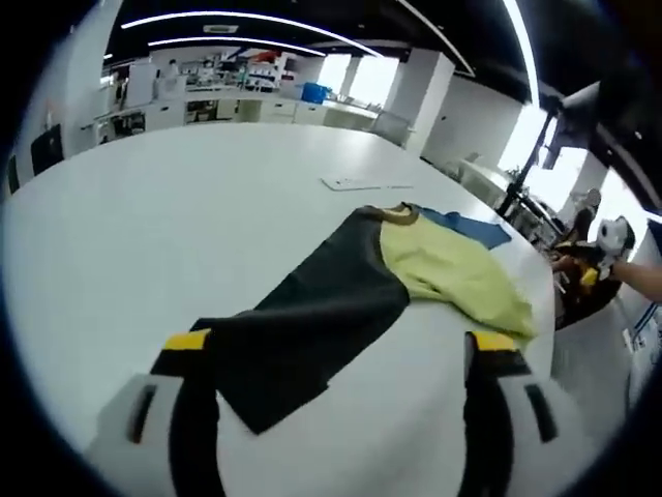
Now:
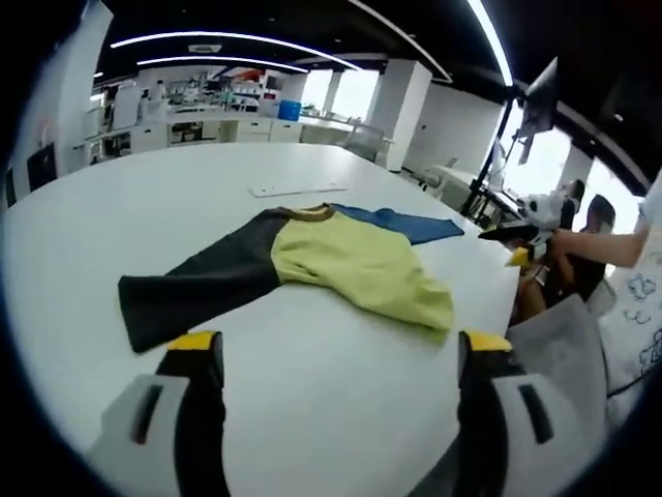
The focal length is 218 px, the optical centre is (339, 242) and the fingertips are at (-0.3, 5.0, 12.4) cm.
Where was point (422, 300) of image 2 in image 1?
[517, 311]
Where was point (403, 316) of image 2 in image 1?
[507, 327]
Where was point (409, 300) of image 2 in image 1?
[510, 312]
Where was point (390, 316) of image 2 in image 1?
[497, 327]
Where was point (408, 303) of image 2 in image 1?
[510, 315]
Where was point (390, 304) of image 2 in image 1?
[499, 317]
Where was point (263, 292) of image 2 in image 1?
[395, 317]
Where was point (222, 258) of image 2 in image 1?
[333, 272]
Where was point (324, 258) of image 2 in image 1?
[436, 270]
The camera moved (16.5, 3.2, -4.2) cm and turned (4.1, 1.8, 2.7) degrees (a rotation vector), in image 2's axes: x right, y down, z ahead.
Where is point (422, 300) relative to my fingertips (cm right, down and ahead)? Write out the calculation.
In image 1: (517, 311)
Lens distortion: too large to triangulate
Depth ≈ 28.4 cm
Right of the camera ≈ 11.8 cm
Down from the camera ≈ 8.3 cm
Offset = (right, down, depth) − fingertips = (11.8, 8.3, 28.4) − (-0.3, 5.0, 12.4) = (12.1, 3.3, 16.0) cm
If I closed now, would that point be between the fingertips? no
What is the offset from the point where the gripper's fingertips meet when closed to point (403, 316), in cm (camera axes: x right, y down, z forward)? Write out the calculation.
In image 1: (507, 327)
Lens distortion: too large to triangulate
Depth ≈ 27.5 cm
Right of the camera ≈ 8.8 cm
Down from the camera ≈ 10.1 cm
Offset = (right, down, depth) − fingertips = (8.8, 10.1, 27.5) − (-0.3, 5.0, 12.4) = (9.1, 5.1, 15.1) cm
If I closed now, would that point be between the fingertips? no
